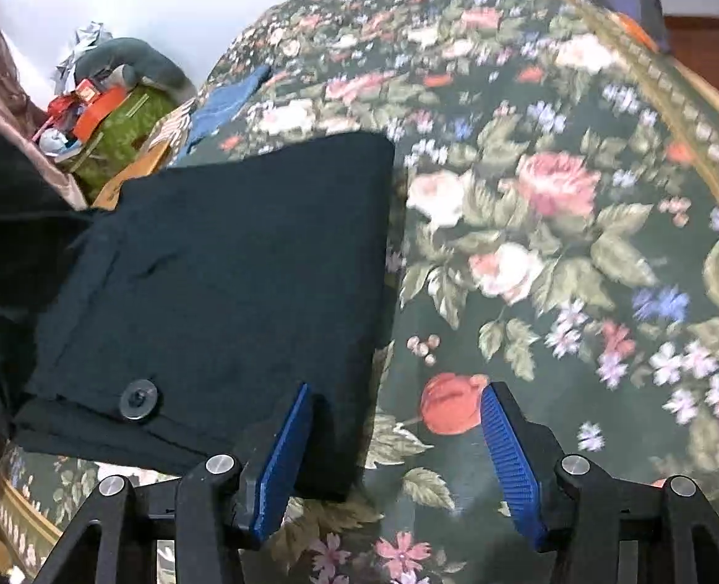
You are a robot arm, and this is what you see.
1. Locate the flowered bedspread with one point.
622,272
2. How far are the point at 393,208 and the point at 327,146 from each other? (Unit: centimeters)
5.7 cm
3. Between the point at 432,42 and the point at 132,370, how far is it? (Unit: centimeters)
39.9 cm
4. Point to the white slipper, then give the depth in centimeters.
I can't find the white slipper in this picture.
